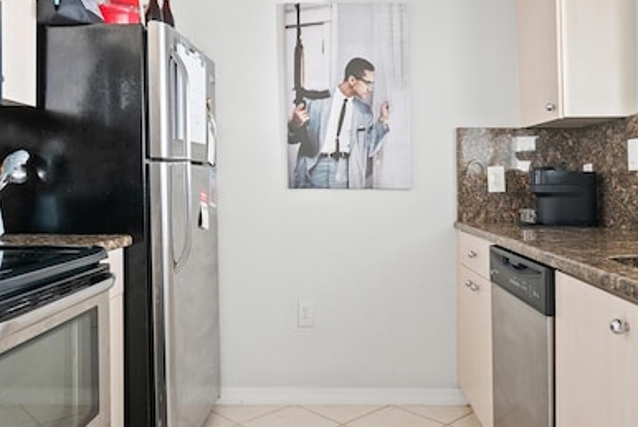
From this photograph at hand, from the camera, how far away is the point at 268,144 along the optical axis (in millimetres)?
2816

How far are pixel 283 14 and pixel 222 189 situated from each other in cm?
94

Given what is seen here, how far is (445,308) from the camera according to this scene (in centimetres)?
283

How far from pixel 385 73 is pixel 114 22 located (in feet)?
4.25

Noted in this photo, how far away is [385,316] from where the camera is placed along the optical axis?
9.31 ft

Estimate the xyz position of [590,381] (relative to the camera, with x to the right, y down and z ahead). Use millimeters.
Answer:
(652, 401, 1324)

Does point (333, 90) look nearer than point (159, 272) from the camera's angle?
No

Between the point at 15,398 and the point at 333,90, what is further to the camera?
the point at 333,90

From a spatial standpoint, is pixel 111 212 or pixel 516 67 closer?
pixel 111 212

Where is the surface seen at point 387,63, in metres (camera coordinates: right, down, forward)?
(0.35, -0.76, 2.78)

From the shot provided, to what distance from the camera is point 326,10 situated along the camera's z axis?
9.10 feet

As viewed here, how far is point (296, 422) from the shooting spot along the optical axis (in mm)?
2607

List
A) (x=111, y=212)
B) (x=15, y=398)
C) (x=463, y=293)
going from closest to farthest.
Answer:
(x=15, y=398)
(x=111, y=212)
(x=463, y=293)

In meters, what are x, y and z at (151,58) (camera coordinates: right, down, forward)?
(-0.60, -0.55, 1.97)

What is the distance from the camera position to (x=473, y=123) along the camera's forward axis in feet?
9.21

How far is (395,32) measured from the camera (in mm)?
2774

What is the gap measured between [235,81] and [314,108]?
426 millimetres

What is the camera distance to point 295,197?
9.28ft

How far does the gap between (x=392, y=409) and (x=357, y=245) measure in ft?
2.70

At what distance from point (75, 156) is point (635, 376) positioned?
184 centimetres

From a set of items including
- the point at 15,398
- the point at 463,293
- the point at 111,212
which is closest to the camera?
the point at 15,398

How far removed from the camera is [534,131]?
282cm

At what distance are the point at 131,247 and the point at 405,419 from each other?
1515 millimetres
